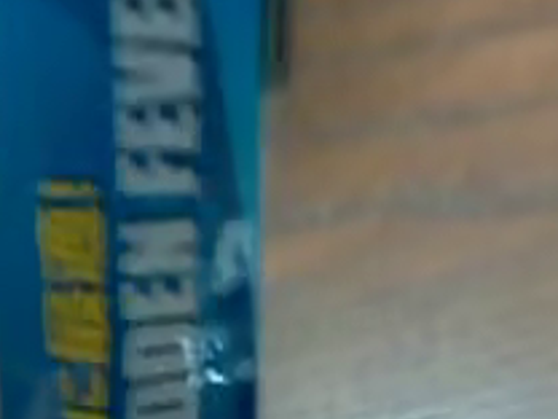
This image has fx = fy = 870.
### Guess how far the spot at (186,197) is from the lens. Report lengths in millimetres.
66 mm

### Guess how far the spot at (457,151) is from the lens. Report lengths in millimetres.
171 mm

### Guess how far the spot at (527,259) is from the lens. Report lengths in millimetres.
175 mm

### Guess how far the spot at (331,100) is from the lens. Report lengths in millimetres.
169 mm

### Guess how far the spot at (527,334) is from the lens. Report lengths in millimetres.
177 mm

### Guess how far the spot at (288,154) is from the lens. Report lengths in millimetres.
169 mm

